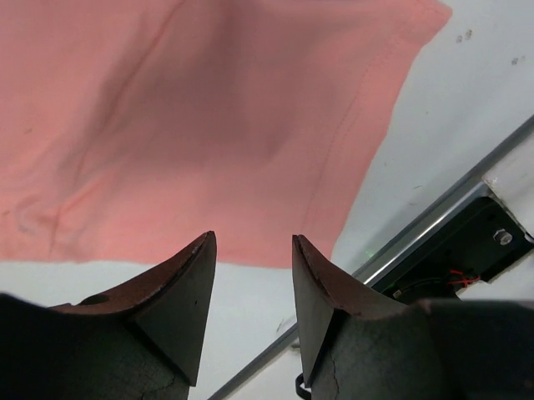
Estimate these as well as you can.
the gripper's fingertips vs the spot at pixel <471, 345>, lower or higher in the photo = Higher.
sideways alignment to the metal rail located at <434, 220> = 13.0 centimeters to the right.
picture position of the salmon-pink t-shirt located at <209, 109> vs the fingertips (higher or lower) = Higher.
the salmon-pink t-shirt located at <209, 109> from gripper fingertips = 7.0 centimeters.
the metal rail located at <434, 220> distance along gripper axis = 6.3 centimeters.
